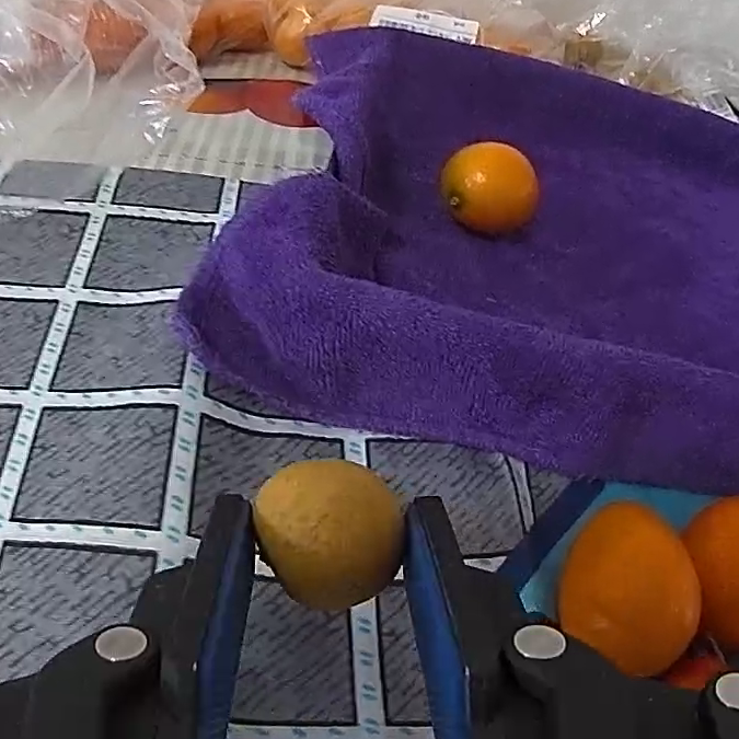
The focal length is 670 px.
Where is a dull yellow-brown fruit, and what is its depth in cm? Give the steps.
Pixel: (327, 524)
Edges: (289, 465), (373, 594)
Apparent size = √((373 - 289)² + (594 - 465)²) = 154 px
Physical size ≈ 2.7 cm
Distance from the camera = focal length · physical size / apparent size = 670 · 2.7 / 154 = 11.7 cm
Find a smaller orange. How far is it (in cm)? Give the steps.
Pixel: (486, 179)
Edges: (469, 145), (512, 231)
Apparent size = √((512 - 469)² + (231 - 145)²) = 96 px
Physical size ≈ 3.3 cm
Distance from the camera = focal length · physical size / apparent size = 670 · 3.3 / 96 = 23.0 cm
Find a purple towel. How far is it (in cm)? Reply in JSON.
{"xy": [686, 322], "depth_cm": 21.2}
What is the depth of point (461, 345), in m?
0.149
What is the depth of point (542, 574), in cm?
14.2
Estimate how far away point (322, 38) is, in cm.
29.2
